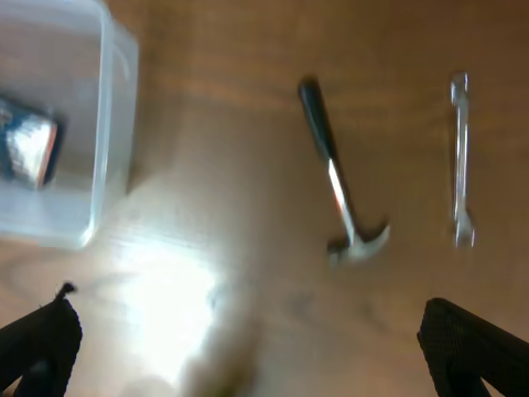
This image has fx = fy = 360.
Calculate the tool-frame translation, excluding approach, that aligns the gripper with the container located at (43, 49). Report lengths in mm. left by 201 millimeters; up by 59 millimeters
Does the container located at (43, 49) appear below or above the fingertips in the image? above
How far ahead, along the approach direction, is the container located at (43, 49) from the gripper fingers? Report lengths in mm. 302 millimeters
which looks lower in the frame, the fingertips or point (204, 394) point (204, 394)
